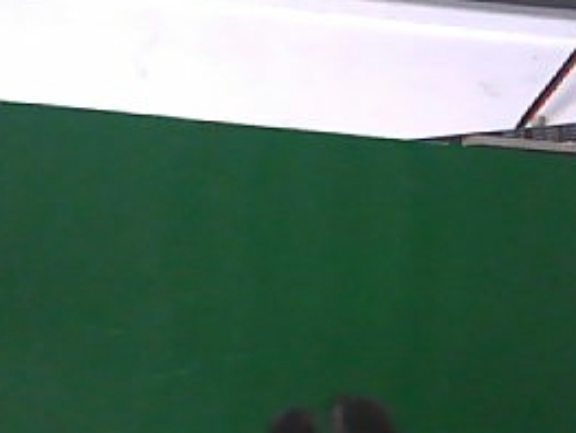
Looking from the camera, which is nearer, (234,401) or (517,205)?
(234,401)

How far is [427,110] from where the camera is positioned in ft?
1.695

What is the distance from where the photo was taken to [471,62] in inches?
21.30

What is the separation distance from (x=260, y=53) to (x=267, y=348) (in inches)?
9.20

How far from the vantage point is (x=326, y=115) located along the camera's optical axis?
51.2 centimetres

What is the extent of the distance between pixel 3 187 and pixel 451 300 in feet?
0.526

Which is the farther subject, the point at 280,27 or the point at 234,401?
the point at 280,27

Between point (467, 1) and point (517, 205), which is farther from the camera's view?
point (467, 1)

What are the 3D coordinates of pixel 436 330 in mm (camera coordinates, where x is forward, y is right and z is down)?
(348, 48, 37)

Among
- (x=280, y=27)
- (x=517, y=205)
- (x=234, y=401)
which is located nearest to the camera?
(x=234, y=401)

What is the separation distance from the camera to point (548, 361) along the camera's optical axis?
340mm

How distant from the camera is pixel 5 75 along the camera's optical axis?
524mm

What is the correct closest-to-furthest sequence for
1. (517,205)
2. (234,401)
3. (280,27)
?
(234,401)
(517,205)
(280,27)

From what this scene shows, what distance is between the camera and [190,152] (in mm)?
397

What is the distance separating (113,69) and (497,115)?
0.188 m

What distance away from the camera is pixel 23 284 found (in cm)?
35.5

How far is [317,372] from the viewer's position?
13.22 inches

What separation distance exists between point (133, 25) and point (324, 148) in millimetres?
191

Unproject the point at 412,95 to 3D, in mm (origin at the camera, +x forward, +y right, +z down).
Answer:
(523, 60, -59)

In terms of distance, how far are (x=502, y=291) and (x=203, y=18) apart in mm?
262

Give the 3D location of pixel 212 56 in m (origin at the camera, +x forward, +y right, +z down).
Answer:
(0.539, -0.038, -0.080)

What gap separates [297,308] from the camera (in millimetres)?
352

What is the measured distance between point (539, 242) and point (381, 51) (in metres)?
0.199
